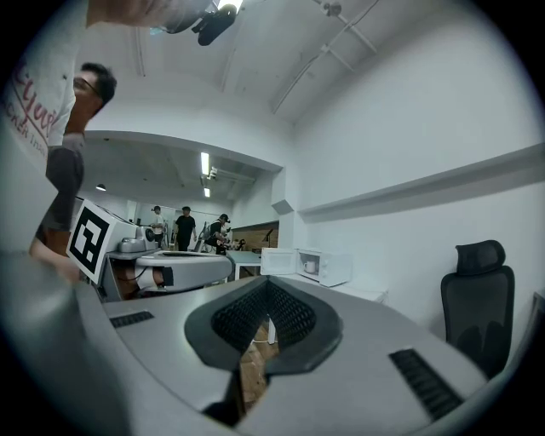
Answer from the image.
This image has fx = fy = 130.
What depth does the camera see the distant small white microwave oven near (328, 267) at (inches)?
33.7
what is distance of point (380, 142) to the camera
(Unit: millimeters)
759
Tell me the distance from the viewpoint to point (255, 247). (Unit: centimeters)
368.2
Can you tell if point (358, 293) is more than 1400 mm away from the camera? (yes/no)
No.
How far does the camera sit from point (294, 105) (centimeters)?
169.6
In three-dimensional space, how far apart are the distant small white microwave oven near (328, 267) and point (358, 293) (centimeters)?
28.2
